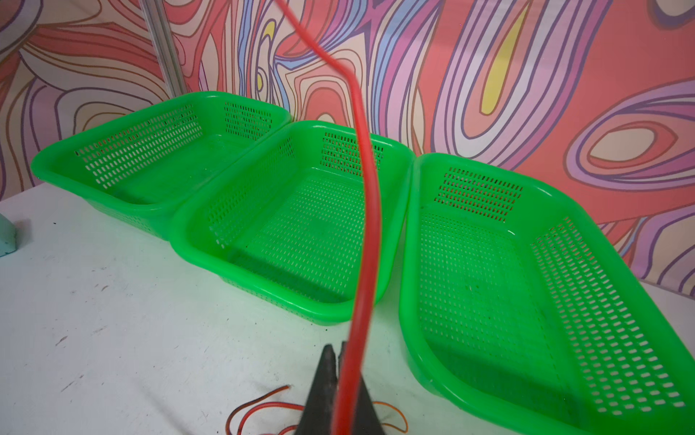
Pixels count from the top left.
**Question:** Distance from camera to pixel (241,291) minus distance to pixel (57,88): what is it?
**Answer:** around -144 millimeters

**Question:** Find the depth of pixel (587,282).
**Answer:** around 319 millimeters

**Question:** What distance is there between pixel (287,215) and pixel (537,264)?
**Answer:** around 426 millimeters

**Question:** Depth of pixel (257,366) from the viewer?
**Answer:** around 276 millimeters

